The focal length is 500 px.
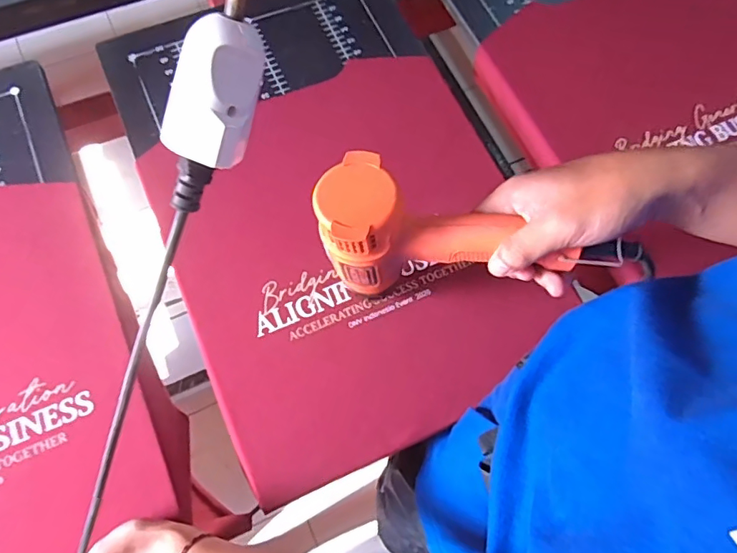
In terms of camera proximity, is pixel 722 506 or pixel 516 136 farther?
pixel 516 136

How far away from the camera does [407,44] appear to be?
0.68 metres

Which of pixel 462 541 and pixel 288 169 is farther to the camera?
pixel 288 169

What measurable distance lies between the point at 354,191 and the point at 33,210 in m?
0.41

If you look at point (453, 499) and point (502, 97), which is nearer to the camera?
point (453, 499)

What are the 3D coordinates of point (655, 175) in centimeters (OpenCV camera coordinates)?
(17.3, -6.2, 32.0)

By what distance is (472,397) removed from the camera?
543 millimetres

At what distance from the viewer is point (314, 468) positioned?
0.50m

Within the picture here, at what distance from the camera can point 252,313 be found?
535 millimetres

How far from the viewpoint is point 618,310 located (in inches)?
14.94

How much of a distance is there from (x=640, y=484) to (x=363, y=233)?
0.21 m

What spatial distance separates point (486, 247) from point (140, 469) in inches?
15.07

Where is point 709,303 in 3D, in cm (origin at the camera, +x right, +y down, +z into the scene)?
(22.5, 1.7, 36.1)

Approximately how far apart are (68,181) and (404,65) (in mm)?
444

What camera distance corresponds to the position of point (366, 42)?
2.193ft

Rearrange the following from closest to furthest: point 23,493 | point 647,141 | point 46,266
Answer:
1. point 23,493
2. point 46,266
3. point 647,141

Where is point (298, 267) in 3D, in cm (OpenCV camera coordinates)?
(-8.1, -1.0, 56.0)

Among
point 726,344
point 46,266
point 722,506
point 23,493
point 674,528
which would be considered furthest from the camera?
point 46,266

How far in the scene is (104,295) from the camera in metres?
0.53

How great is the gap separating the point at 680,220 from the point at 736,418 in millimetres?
163

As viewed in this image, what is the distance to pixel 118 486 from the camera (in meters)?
0.47

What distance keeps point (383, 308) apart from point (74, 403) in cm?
33.1

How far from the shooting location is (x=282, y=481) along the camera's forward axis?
0.49m
